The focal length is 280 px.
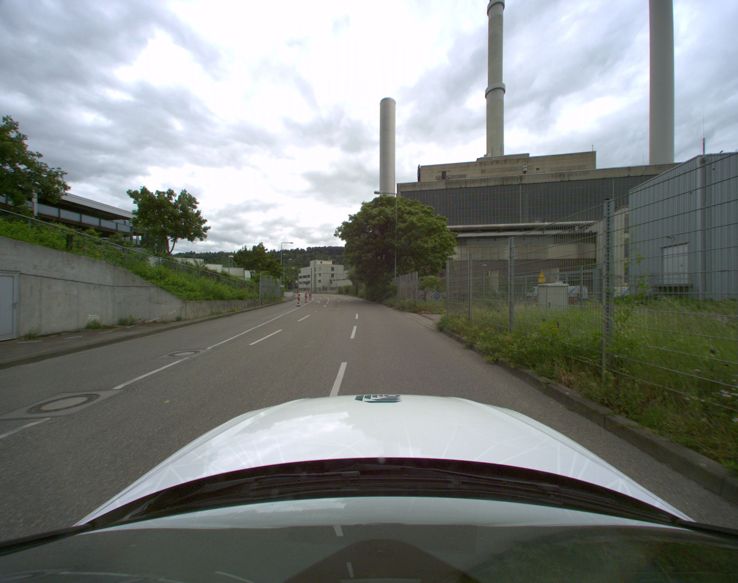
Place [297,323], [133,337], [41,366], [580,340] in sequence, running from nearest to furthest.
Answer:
[580,340] → [41,366] → [133,337] → [297,323]

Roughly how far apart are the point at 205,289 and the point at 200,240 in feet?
23.6

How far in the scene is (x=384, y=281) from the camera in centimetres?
2881

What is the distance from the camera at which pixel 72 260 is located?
999 cm

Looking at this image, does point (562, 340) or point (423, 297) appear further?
point (423, 297)

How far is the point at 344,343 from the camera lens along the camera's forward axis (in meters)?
8.20

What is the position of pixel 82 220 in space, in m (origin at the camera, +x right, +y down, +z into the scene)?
(-42.70, -10.02, 40.42)

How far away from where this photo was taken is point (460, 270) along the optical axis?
9.53 meters

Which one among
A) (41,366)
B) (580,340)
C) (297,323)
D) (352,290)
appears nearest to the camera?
(580,340)

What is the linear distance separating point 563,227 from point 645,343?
205 cm

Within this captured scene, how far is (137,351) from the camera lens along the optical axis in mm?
7627

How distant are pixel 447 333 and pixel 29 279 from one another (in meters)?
13.3

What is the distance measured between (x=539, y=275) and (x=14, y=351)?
12.5 m

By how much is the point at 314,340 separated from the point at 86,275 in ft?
31.1

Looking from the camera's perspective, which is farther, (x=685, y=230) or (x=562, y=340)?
(x=562, y=340)

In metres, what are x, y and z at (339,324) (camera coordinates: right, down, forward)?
(-1.60, 1.57, 12.82)

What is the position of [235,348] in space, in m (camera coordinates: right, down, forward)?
(-4.01, 1.69, 7.98)

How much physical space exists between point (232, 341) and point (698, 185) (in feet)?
33.9

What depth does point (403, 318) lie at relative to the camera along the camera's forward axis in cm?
1476

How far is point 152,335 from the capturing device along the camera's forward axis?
35.1 feet

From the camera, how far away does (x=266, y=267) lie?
38.2 metres

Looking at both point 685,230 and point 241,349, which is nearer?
point 685,230

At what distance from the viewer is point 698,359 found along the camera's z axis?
9.29 feet
